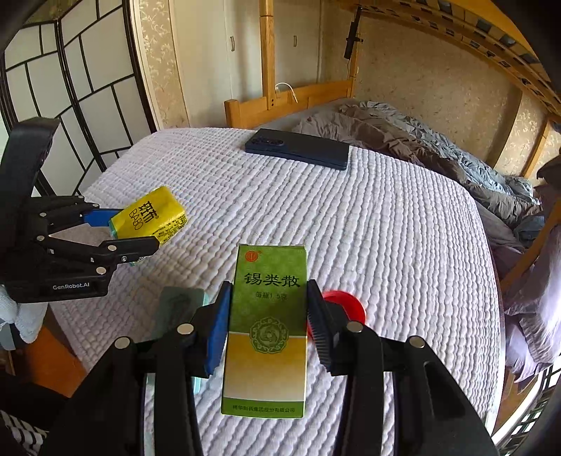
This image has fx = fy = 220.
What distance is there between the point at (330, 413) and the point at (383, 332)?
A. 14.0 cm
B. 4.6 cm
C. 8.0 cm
C
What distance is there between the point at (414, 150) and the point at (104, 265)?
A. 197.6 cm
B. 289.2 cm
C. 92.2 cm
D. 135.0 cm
D
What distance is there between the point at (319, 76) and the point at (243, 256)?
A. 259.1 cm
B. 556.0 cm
A
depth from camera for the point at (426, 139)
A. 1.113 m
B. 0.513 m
A
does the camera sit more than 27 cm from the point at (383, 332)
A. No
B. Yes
A
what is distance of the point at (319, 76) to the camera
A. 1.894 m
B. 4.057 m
A
